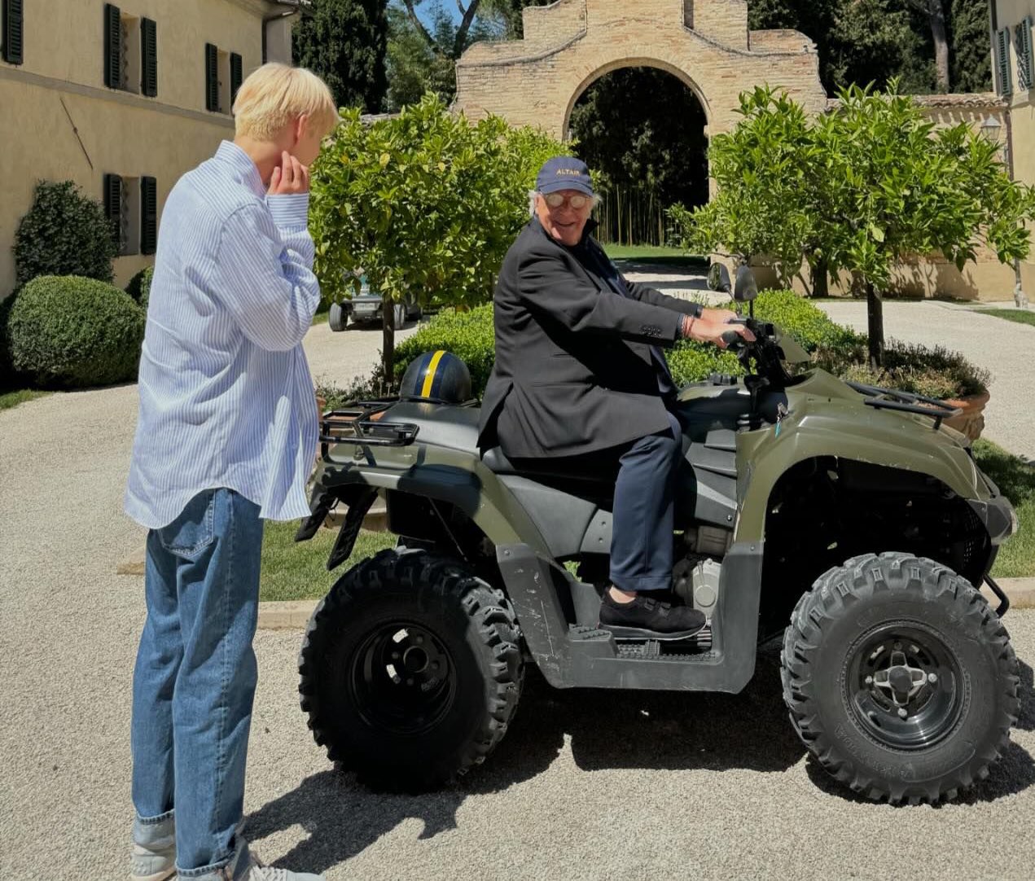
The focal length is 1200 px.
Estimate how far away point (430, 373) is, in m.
4.430
